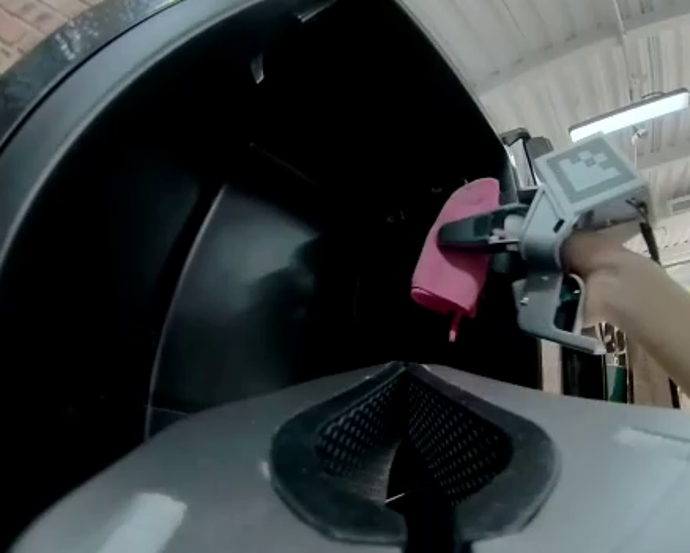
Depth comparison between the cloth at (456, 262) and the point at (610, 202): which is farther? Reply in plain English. The cloth at (456, 262), it's more distant.
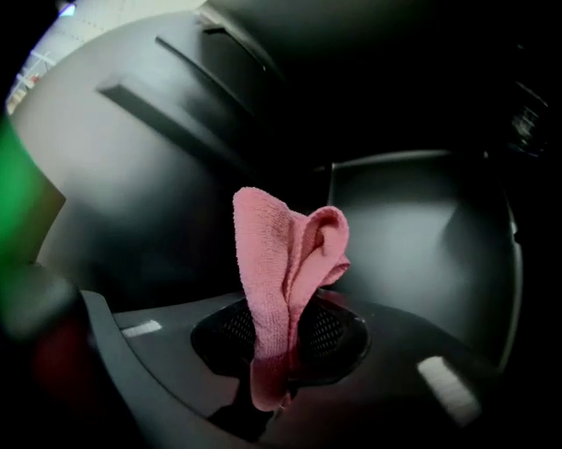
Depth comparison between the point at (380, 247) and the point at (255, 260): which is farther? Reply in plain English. The point at (380, 247), it's more distant.
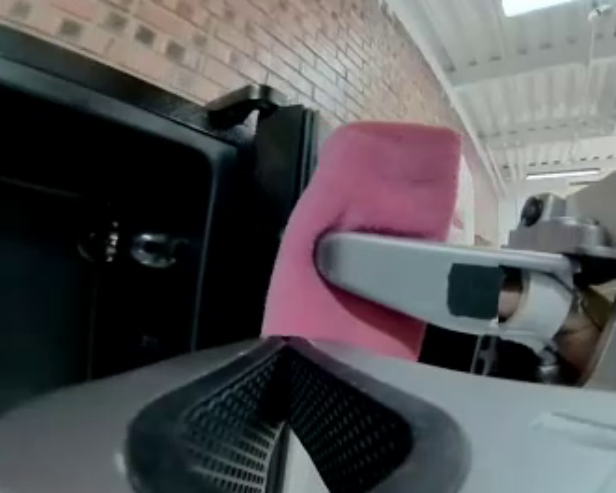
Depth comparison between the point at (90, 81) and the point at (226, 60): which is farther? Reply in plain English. The point at (226, 60), it's more distant.
